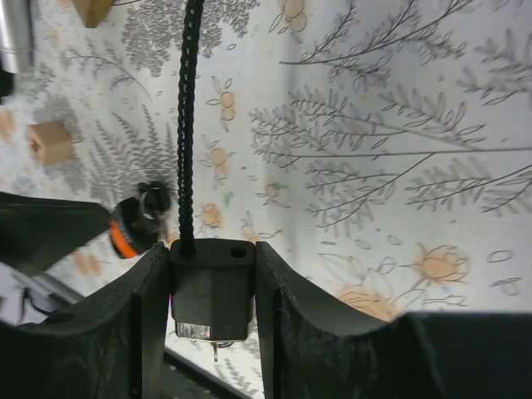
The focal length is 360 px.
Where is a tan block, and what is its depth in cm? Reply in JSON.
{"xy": [51, 139], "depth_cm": 34.6}
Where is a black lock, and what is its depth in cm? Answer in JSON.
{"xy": [212, 275], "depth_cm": 13.4}
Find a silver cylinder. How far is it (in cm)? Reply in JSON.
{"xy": [4, 23], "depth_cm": 32.3}
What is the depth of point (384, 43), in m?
0.145
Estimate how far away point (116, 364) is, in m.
0.065
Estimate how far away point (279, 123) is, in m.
0.191
